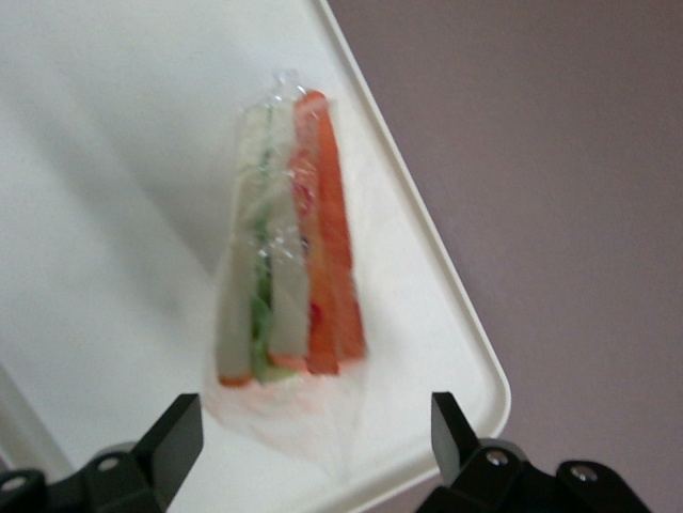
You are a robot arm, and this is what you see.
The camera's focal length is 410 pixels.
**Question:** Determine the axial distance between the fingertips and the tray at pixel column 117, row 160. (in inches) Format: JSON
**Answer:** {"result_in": 3.0}

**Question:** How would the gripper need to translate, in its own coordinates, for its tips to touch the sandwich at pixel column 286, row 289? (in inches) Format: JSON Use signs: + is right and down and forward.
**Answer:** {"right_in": -0.4, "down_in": -1.7, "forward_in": -0.2}

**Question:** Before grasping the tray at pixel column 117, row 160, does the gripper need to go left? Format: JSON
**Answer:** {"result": true}

